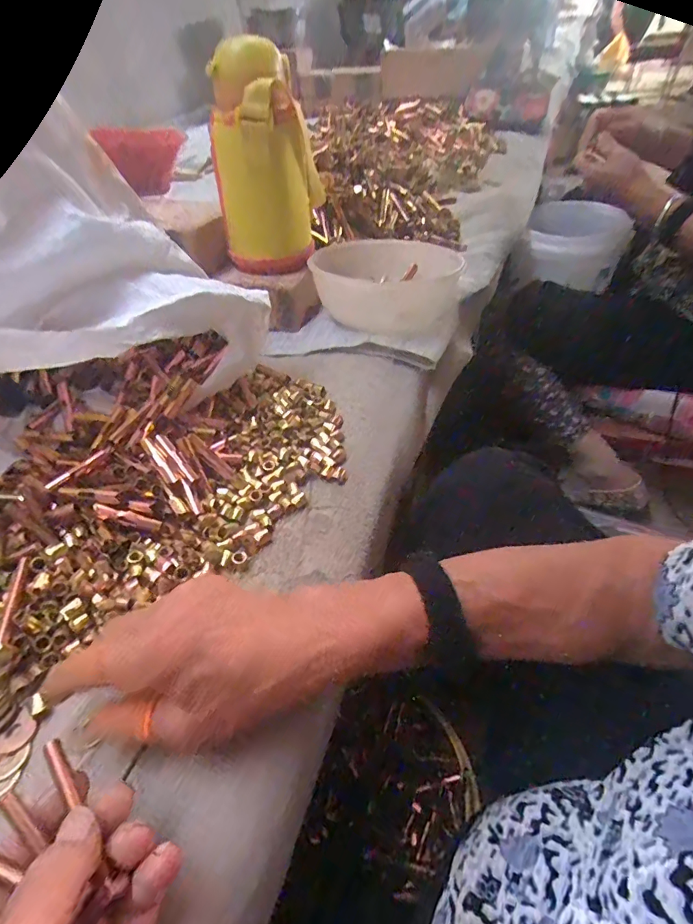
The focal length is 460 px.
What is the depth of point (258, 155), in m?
0.416
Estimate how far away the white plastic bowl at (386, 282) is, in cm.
50.4
